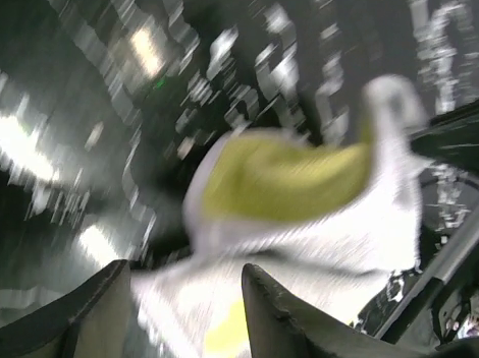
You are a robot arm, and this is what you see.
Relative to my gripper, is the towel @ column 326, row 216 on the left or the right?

Right

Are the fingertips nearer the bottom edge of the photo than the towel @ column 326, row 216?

Yes

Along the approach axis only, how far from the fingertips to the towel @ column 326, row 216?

~5.6cm

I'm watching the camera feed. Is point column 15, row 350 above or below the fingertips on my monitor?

Below

